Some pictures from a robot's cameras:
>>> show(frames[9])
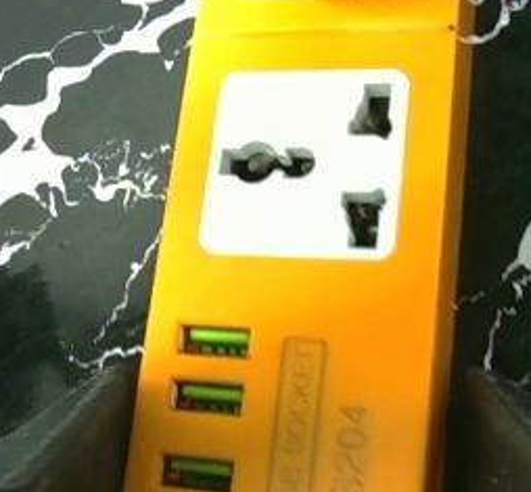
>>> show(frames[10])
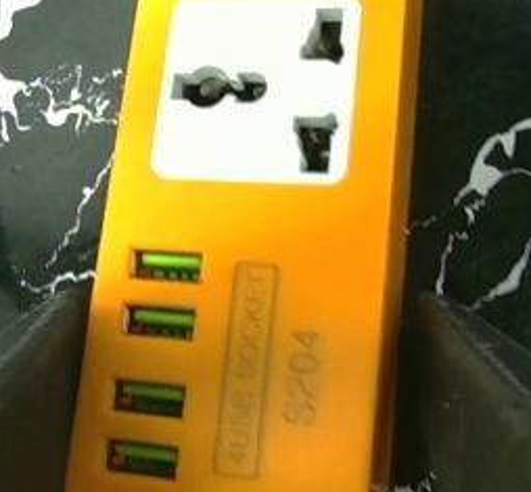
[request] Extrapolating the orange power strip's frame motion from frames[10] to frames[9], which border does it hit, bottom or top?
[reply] bottom
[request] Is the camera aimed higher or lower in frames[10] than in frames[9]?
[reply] lower
